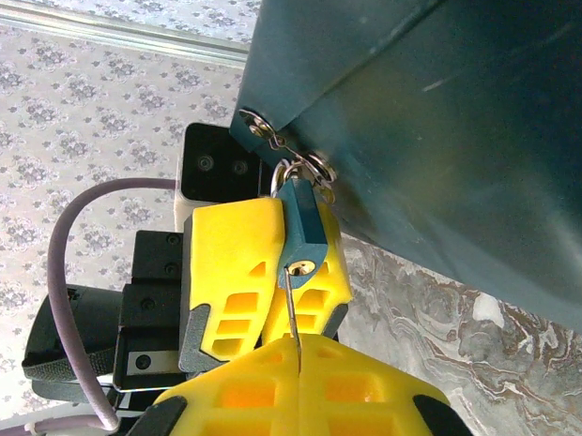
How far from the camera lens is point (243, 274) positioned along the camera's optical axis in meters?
0.107

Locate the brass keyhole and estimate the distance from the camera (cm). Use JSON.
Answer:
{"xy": [302, 267], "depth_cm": 10.6}

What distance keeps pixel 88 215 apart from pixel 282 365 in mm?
735

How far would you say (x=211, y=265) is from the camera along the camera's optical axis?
0.110 m

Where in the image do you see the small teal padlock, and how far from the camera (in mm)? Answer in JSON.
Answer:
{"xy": [304, 229], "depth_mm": 99}

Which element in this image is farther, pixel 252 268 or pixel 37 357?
pixel 37 357

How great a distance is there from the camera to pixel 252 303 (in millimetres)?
119

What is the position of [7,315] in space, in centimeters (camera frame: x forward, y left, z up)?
(65.6, 50.7, -17.5)

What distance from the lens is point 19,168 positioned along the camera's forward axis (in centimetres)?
68.3

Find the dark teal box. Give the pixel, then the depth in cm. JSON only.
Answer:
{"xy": [444, 113], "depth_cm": 5.2}

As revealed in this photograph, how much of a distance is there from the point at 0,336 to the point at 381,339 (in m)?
0.697

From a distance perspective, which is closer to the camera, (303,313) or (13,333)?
(303,313)

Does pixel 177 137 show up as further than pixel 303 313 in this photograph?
Yes

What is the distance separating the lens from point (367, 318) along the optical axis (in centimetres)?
32.1

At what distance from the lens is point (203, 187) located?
7.37 inches

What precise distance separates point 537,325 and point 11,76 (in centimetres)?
89.2

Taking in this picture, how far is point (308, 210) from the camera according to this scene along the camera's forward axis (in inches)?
4.05

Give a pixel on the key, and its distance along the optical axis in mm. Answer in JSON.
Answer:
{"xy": [292, 309], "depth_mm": 107}

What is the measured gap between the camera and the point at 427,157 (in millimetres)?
62

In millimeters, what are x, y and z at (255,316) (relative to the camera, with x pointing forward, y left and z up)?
(120, 12, -32)

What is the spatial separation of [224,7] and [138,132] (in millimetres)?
291
